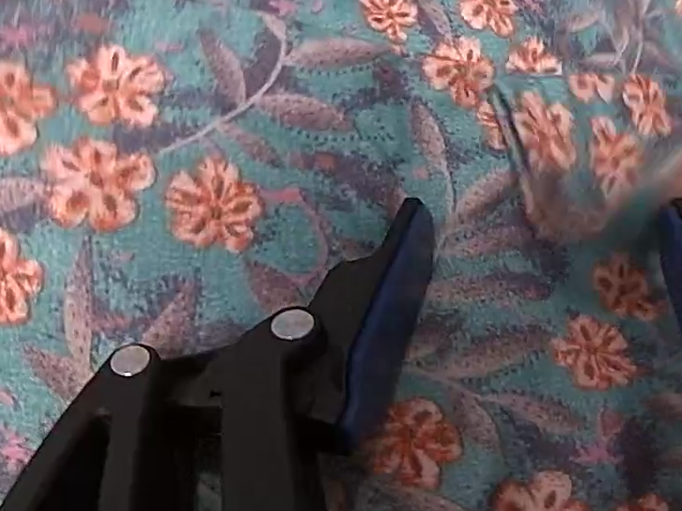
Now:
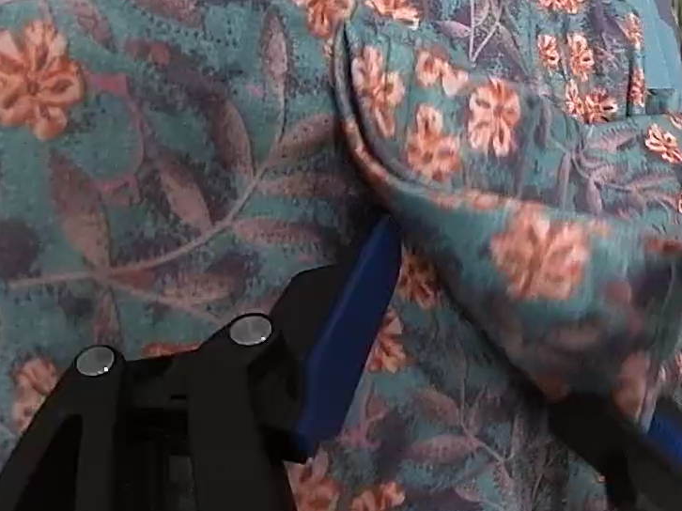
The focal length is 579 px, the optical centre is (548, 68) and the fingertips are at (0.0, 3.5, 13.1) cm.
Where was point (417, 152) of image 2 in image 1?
[605, 161]
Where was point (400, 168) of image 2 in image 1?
[590, 190]
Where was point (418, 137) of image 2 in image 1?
[601, 147]
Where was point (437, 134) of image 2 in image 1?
[615, 138]
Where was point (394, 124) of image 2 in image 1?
[573, 149]
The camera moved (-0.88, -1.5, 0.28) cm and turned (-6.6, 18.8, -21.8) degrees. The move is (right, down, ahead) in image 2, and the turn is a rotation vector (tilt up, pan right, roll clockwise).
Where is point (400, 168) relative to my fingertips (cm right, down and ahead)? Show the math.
Same point in image 1: (590, 190)
Lens distortion: small
Corrected for the turn = (590, 190) rotated by (6.6, -18.8, 21.8) degrees = (364, 97)
Disparity in y = 97 - 168 = -71 px
Pixels from centre = 97 - 68 = 29 px
Depth = (focal length × move down - pixels from centre × move ahead) / disparity = (579 × (-1.5) - 29 × 0.28) / (-71) = (-868.5 - 8.12) / (-71) = -876.62 / (-71) = 12.3 cm
Right of the camera ≈ -3.3 cm
Down from the camera ≈ 2.2 cm
Offset = (right, down, depth) - fingertips = (-3.3, 2.2, 12.3) - (0.0, 3.5, 13.1) = (-3.3, -1.3, -0.8) cm
If I closed now, would that point be between the fingertips? maybe
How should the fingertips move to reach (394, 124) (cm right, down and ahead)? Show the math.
Same point in image 1: (573, 149)
Lens distortion: small
Corrected for the turn = (573, 149) rotated by (6.6, -18.8, 21.8) degrees = (363, 52)
Disparity in y = 52 - 124 = -72 px
Pixels from centre = 52 - 68 = -16 px
Depth = (focal length × move down - pixels from centre × move ahead) / disparity = (579 × (-1.5) - (-16) × 0.28) / (-72) = (-868.5 - (-4.48)) / (-72) = -864.02 / (-72) = 12.0 cm
Right of the camera = (x - centre x) × depth / focal length = (394 - 548) × 12.0 / 579 = -3.2 cm
Down from the camera = (y - centre y) × depth / focal length = (124 - 68) × 12.0 / 579 = 1.2 cm
Offset = (right, down, depth) - fingertips = (-3.2, 1.2, 12.0) - (0.0, 3.5, 13.1) = (-3.2, -2.3, -1.1) cm
If I closed now, would that point be between the fingertips? no
